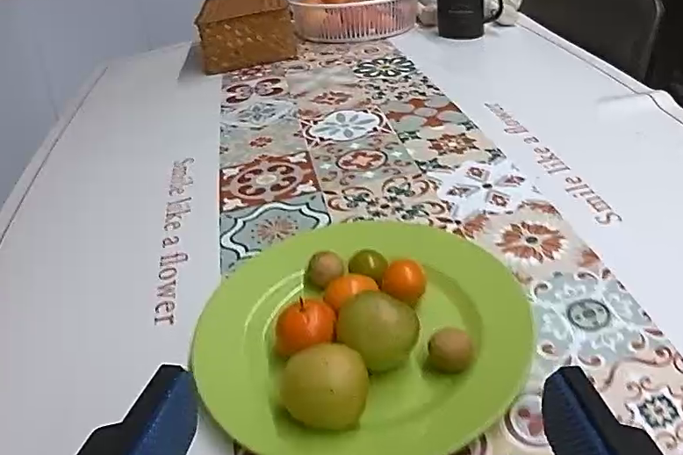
Choose which is longer in real life, the green plate @ (x=417, y=416) or the yellow-green fruit @ (x=324, y=385). Return JSON.
Answer:
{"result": "green plate"}
Which horizontal direction does the green plate @ (x=417, y=416) take toward the wicker box @ (x=246, y=28) in this image, right or left? Return JSON.
Answer:
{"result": "left"}
Okay, so there's the wicker box @ (x=246, y=28). Is the yellow-green fruit @ (x=324, y=385) closer to the camera than that, or farther? Return JSON.
Answer:
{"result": "closer"}
To get to the green plate @ (x=417, y=416), which way along the depth axis does the wicker box @ (x=246, y=28) move, closer to the camera or farther from it? Return JSON.
Answer:
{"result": "closer"}
Judging by the image, which way, down or up, should the wicker box @ (x=246, y=28) go to reach the green plate @ (x=417, y=416)? Return JSON.
Answer:
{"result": "down"}
The wicker box @ (x=246, y=28) remains still. In the picture, must the yellow-green fruit @ (x=324, y=385) travel down or up to get to it? Return JSON.
Answer:
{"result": "up"}
